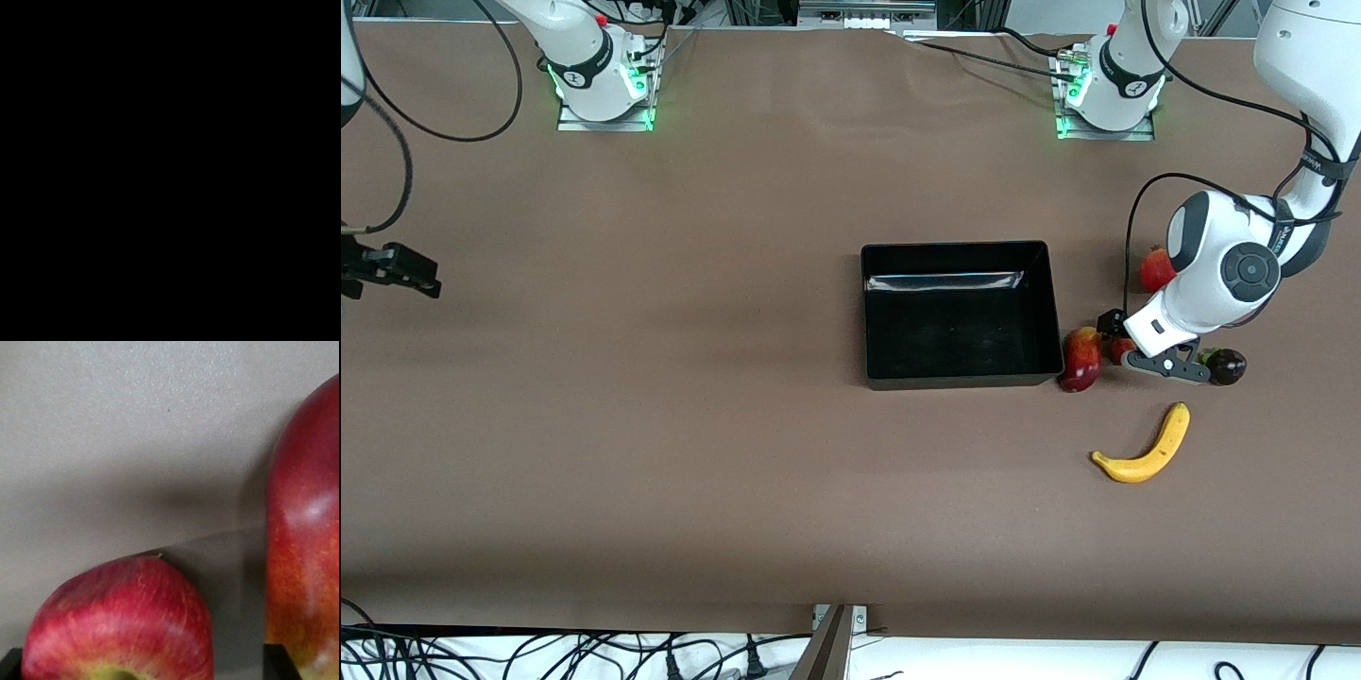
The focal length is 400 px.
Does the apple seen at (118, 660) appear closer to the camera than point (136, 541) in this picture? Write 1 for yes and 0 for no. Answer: 1
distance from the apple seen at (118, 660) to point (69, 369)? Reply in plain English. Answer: Looks like 112 millimetres.
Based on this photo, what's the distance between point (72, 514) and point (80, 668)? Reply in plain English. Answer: 71 millimetres or so.
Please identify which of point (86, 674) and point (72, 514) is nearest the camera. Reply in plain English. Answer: Point (86, 674), I think.
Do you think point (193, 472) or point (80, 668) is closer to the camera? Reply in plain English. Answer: That's point (80, 668).
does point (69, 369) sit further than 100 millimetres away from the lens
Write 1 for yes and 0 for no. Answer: 1
